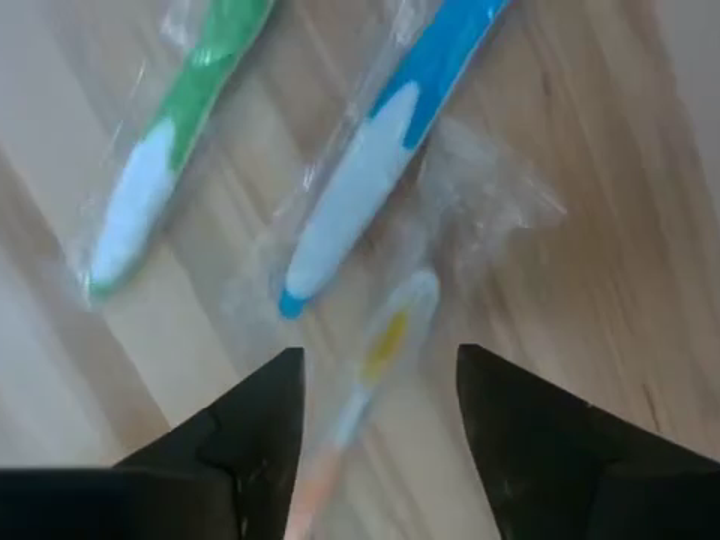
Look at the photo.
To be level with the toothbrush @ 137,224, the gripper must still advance 0.04 m.
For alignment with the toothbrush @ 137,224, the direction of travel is left.
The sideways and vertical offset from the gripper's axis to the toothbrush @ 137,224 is 0.07 m to the left and 0.02 m up.
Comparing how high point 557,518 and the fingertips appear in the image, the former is lower.
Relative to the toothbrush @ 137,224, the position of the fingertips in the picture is lower.
